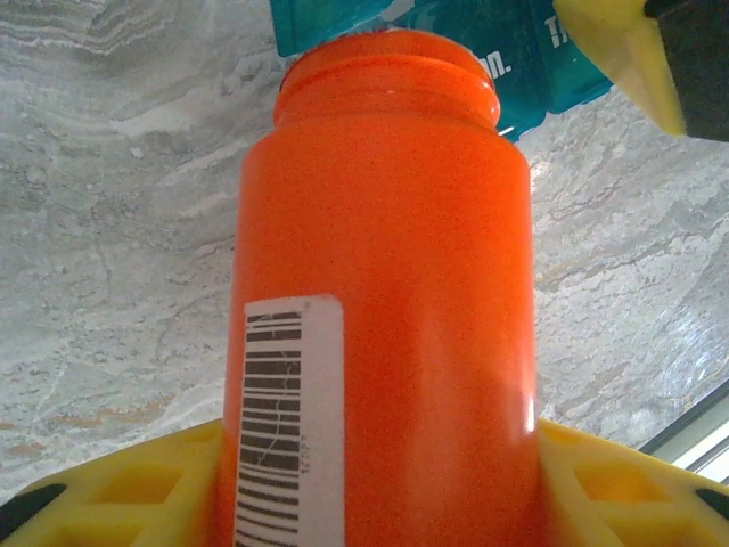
The depth of the teal containers seen at [519, 71] minus the depth of the orange bottle seen at [387, 285] comes out to 6 centimetres.
The camera is separated from the point at [252, 261] by 7 centimetres.
Looking through the camera, the point at [234, 137] is about 12 centimetres away.
The point at [186, 87] and the point at [304, 268] differ in depth, and the closer of them is the point at [304, 268].
